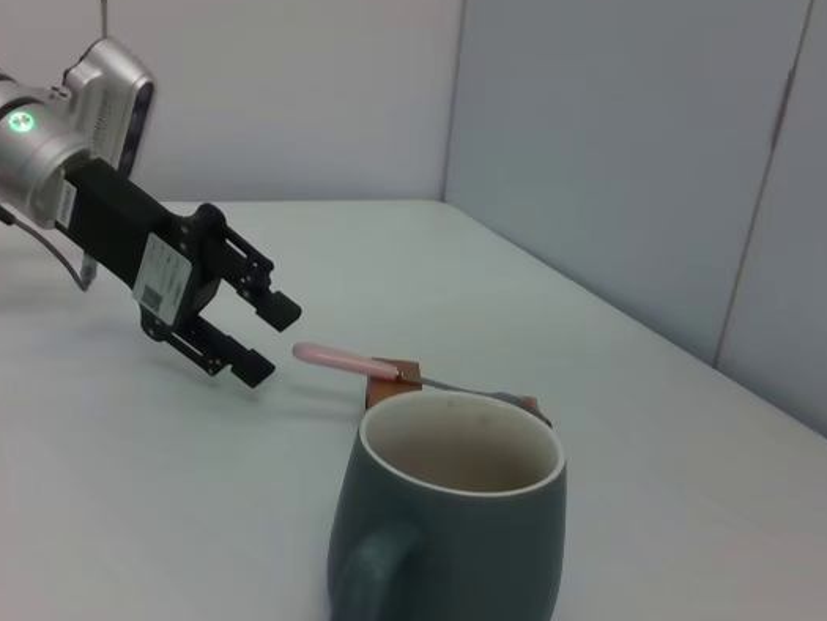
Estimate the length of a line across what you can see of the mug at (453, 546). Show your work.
Actual span ≈ 8.9 cm
Edge pixels: (330, 541), (563, 552)
Span in pixels = sqrt((563 - 330)^2 + (552 - 541)^2) = 233 px
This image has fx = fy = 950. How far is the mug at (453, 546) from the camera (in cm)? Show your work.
Distance from the camera = focal length * actual span / span in pixels = 950 * 8.9 / 233 = 36.3 cm
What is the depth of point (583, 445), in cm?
55.5
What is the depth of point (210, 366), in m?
0.55
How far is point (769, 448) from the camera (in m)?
0.58
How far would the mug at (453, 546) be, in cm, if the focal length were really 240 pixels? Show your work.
Distance from the camera = focal length * actual span / span in pixels = 240 * 8.9 / 233 = 9.2 cm
